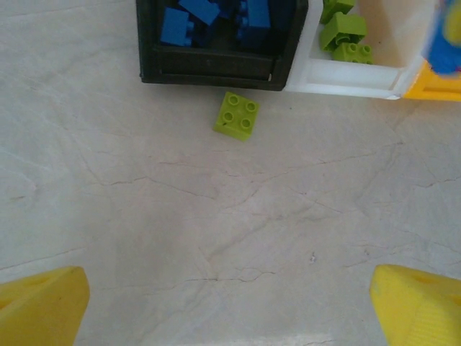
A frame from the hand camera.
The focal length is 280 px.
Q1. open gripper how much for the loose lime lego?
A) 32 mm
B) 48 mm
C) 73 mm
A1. A)

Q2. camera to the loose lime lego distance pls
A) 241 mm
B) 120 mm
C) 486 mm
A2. A)

